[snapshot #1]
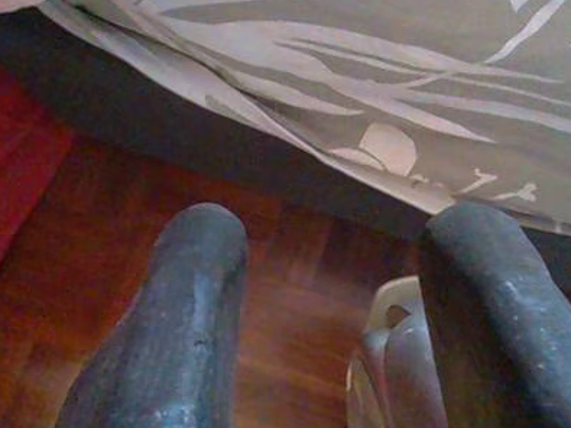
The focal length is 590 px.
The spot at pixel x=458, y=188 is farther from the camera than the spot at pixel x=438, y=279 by 203 mm.
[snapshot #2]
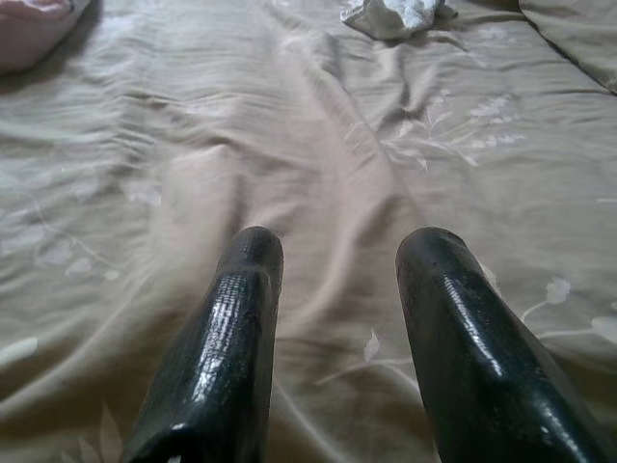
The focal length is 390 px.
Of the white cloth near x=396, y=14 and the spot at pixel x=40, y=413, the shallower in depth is the spot at pixel x=40, y=413.
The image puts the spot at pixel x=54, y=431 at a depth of 181 mm.
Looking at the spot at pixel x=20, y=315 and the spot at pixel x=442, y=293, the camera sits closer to the spot at pixel x=442, y=293.
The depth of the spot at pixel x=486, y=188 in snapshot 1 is 286 mm.
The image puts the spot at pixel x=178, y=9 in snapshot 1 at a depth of 233 mm.
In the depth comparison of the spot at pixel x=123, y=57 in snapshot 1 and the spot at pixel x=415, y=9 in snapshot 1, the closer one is the spot at pixel x=415, y=9 in snapshot 1.
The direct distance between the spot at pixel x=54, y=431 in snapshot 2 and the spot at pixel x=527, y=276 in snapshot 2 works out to 283 mm.
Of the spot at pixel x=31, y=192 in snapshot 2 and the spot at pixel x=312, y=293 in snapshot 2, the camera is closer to the spot at pixel x=312, y=293 in snapshot 2.
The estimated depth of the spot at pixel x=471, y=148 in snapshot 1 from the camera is 267 mm.
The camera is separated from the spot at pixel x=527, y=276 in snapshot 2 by 255 mm.
